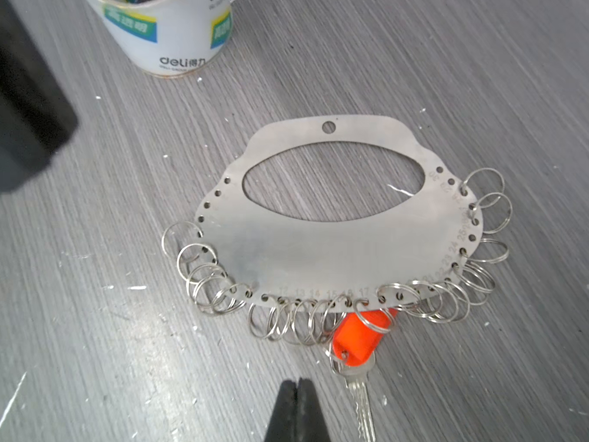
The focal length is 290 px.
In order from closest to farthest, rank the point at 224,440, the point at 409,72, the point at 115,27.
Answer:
the point at 224,440 < the point at 115,27 < the point at 409,72

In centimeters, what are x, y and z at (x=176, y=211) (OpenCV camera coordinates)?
(-7.5, -0.5, 18.6)

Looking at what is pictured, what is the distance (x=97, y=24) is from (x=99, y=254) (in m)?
0.166

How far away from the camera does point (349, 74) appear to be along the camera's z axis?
0.205m

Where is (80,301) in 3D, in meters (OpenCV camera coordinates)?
(-0.128, 0.045, 0.175)

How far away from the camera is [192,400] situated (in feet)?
0.523

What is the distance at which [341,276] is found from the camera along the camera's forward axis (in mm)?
170

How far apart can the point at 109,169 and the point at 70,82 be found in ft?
0.243

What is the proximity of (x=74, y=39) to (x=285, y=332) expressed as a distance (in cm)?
25.2

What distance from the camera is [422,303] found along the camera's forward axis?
167 millimetres

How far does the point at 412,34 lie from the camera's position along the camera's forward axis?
21.1cm

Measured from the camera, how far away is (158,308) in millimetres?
172

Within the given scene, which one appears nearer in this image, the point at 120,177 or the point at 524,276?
the point at 524,276

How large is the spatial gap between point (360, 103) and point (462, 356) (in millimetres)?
159

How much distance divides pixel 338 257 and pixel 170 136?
135mm

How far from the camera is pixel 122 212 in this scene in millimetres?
188

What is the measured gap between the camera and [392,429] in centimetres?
15.2

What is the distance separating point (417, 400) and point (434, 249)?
0.258 ft

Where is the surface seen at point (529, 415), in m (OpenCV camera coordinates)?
(0.125, 0.096, 0.151)

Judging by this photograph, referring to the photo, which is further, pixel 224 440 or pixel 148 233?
pixel 148 233

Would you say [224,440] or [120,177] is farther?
[120,177]

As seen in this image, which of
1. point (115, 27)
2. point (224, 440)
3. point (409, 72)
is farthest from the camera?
point (409, 72)

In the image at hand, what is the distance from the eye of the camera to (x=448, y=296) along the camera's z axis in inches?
6.58
